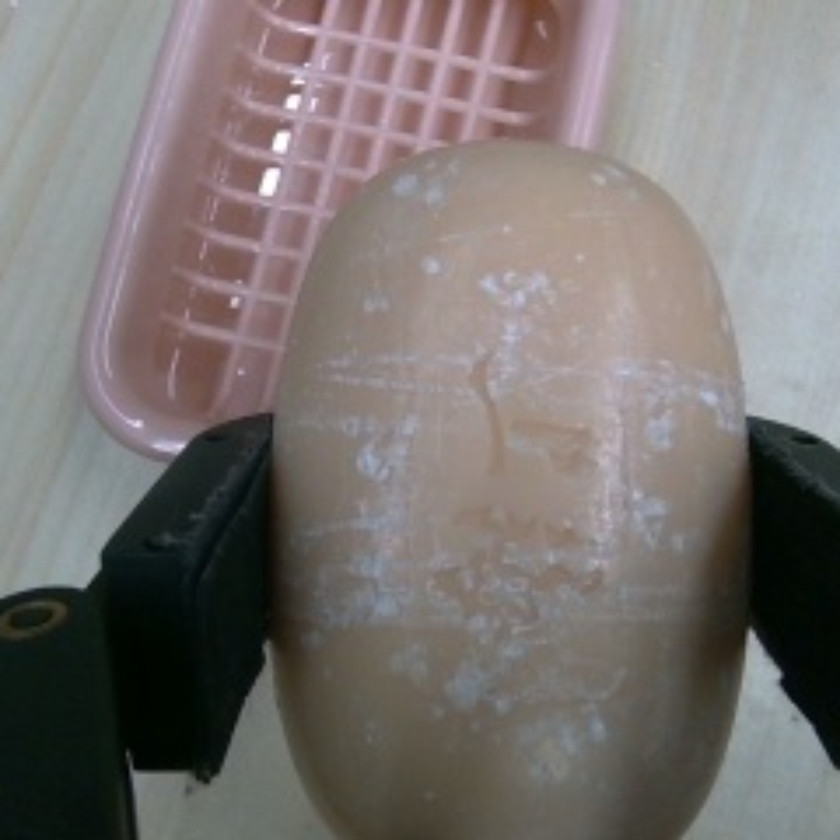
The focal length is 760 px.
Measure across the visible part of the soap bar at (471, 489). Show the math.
Actual size ≈ 5.2 cm
Edges: (274, 489), (747, 489)
Size in pixels = 747 - 274 = 473 px
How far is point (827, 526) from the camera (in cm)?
7.6
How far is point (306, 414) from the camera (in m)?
0.082
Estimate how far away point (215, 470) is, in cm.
8.1
